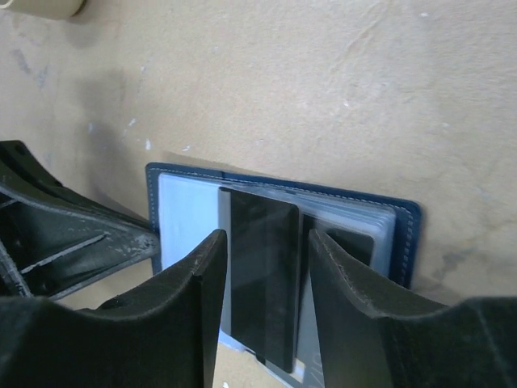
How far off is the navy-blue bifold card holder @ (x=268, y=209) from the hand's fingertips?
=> The navy-blue bifold card holder @ (x=268, y=209) is 15 mm away.
